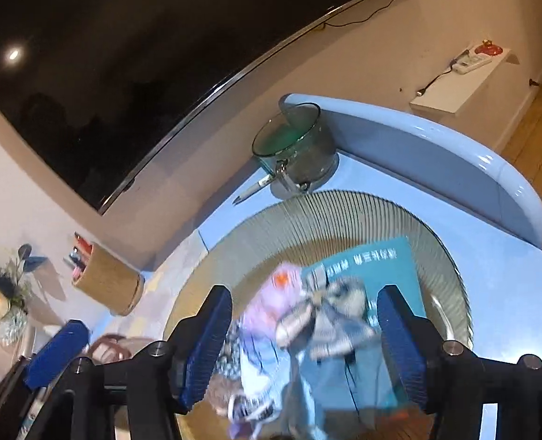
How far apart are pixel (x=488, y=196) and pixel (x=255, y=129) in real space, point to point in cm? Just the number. 41.6
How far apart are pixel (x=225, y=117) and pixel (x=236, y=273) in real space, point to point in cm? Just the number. 30.0
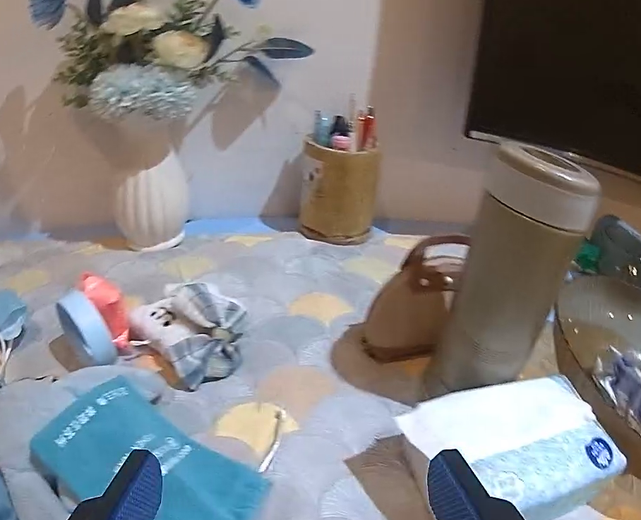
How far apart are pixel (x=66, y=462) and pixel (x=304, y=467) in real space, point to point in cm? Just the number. 14.6
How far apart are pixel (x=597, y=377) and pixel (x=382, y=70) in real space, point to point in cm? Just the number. 41.4
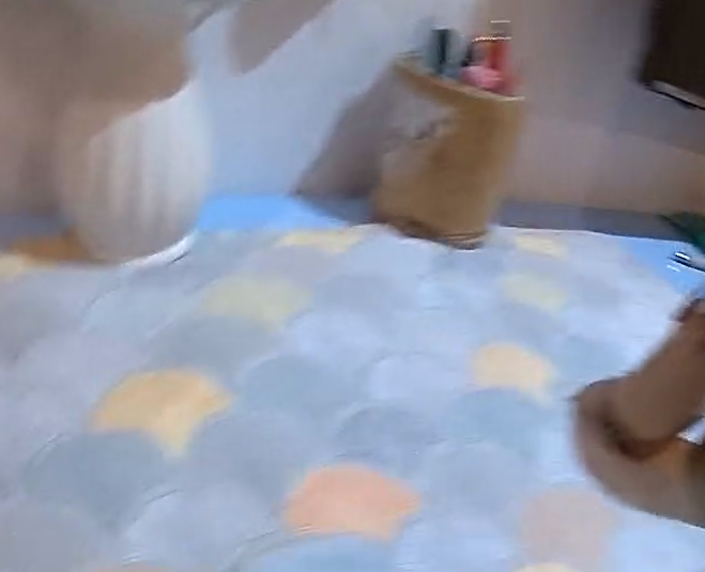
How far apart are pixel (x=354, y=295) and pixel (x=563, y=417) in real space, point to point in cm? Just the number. 13.1
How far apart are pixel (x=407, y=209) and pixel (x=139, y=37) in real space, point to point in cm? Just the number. 22.0
